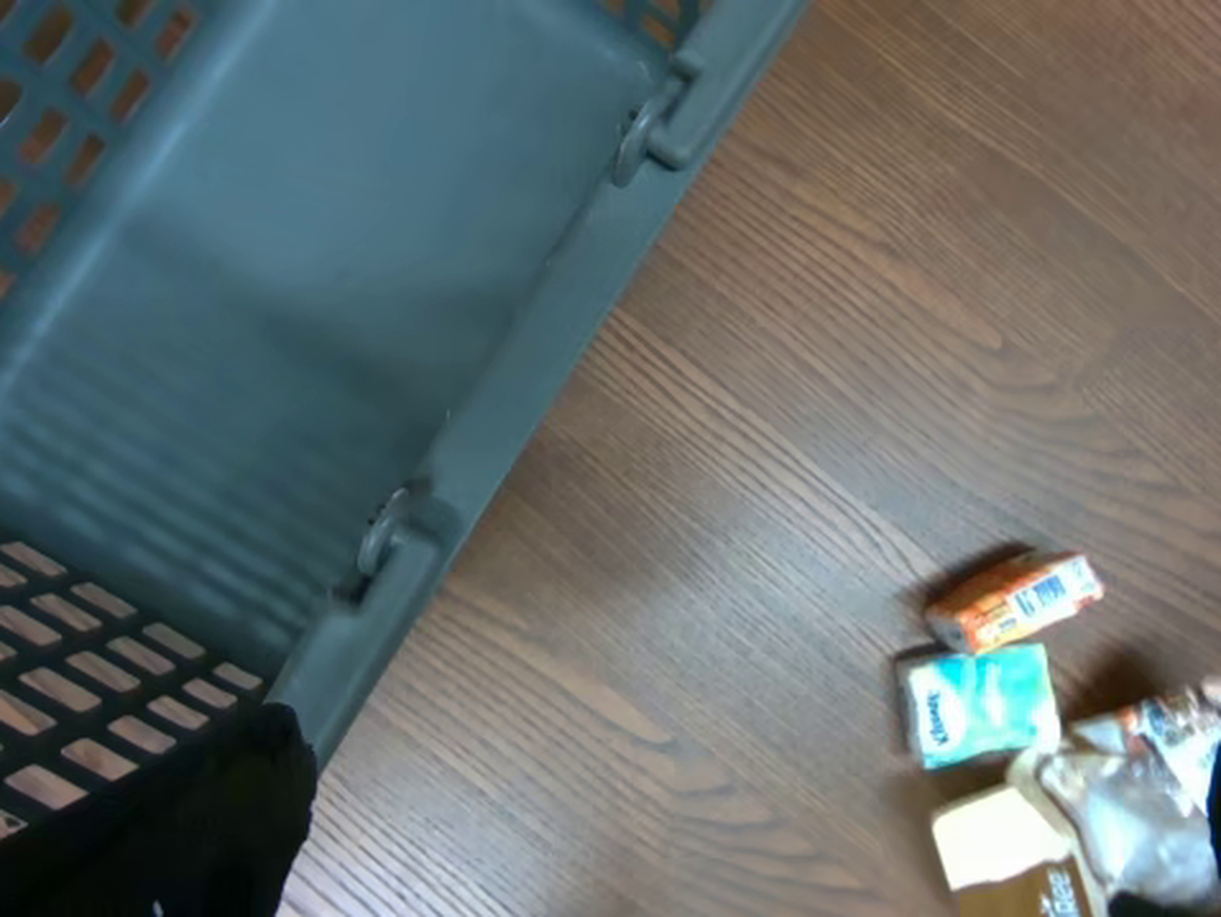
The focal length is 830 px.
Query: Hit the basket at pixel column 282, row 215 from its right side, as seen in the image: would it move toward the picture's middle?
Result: no
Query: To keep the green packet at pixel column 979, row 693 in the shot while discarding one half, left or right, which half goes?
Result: left
